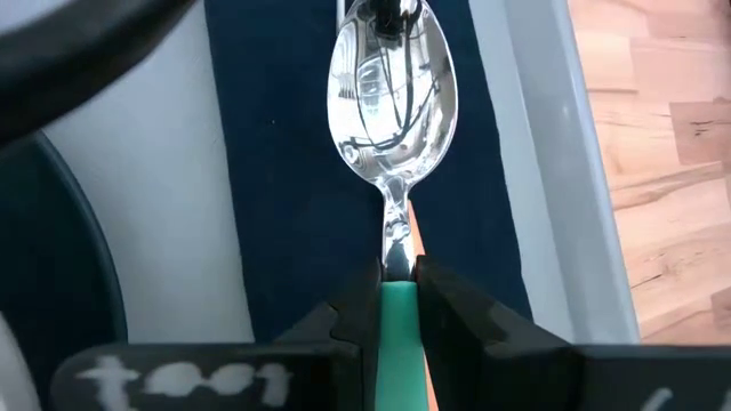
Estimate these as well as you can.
i need the depth for the green-handled spoon @ (392, 93)
(Unit: inches)
Answer:
4.5
How far away from the viewer does the navy napkin @ (290, 171) sit (inches)?
Answer:
5.4
The surface at (384, 344) — depth (inches)?
Answer:
3.7
